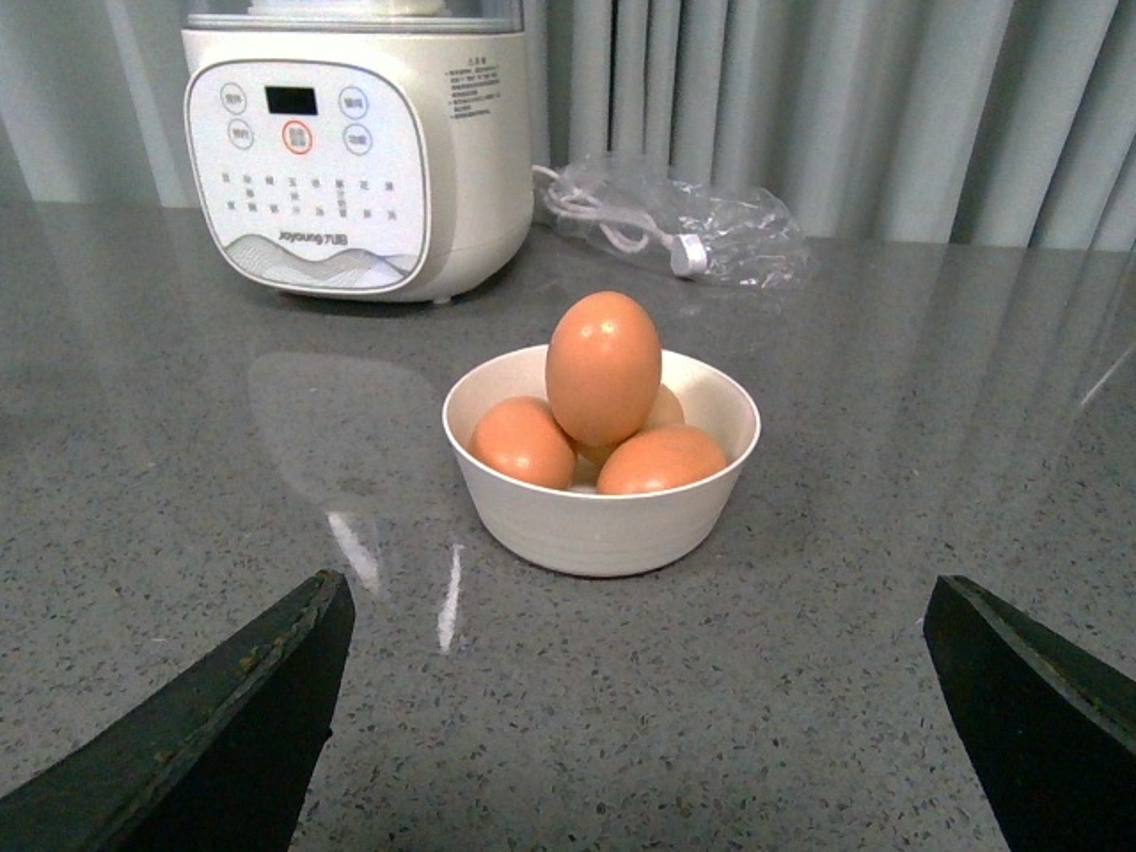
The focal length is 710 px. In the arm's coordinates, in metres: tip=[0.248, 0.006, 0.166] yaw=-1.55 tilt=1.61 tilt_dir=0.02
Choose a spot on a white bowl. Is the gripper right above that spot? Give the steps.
White bowl: pixel (604, 529)
Going straight down, the gripper lands: below the image
Gap right in the image ≈ 0.002 m
Gap up in the image ≈ 0.110 m
Image right, in the arm's axes = (cos(yaw), sin(yaw)) = (cos(-1.55), sin(-1.55)) = (0.021, -1.000)
Image up, in the arm's axes = (-sin(yaw), cos(yaw)) = (1.000, 0.021)
Move = gap right × image right + gap up × image up = 0.002 × (0.021, -1.000) + 0.110 × (1.000, 0.021) = (0.110, 0.000) m
Target = tip + move = (0.248, 0.006) + (0.110, 0.000) = (0.358, 0.006) m
Distance to move = √(0.110² + 0.000²) = 0.110 m
Lined up (within 0.02 m)? 0.110 ≥ 0.02, so no
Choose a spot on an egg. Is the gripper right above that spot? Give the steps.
Egg: pixel (604, 368)
Going straight down, the gripper lands: below the image
Gap right in the image ≈ 0.003 m
Gap up in the image ≈ 0.149 m
Image right, in the arm's axes = (cos(yaw), sin(yaw)) = (cos(-1.55), sin(-1.55)) = (0.021, -1.000)
Image up, in the arm's axes = (-sin(yaw), cos(yaw)) = (1.000, 0.021)
Move = gap right × image right + gap up × image up = 0.003 × (0.021, -1.000) + 0.149 × (1.000, 0.021) = (0.149, 0.000) m
Target = tip + move = (0.248, 0.006) + (0.149, 0.000) = (0.397, 0.006) m
Distance to move = √(0.149² + 0.000²) = 0.149 m
Lined up (within 0.02 m)? 0.149 ≥ 0.02, so no
